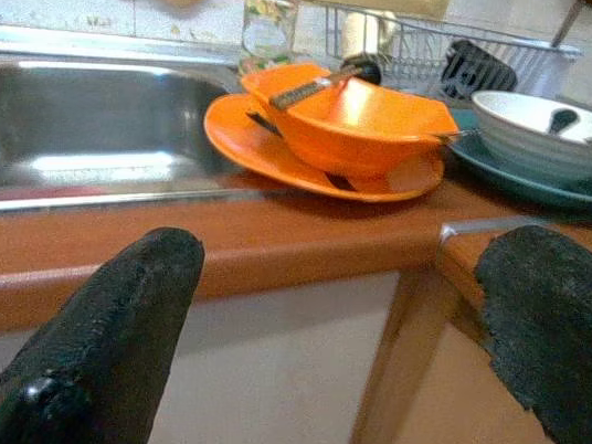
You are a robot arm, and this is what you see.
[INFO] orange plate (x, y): (235, 134)
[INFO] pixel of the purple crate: Not found.
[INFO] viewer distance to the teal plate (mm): 355
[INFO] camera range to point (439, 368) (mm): 387
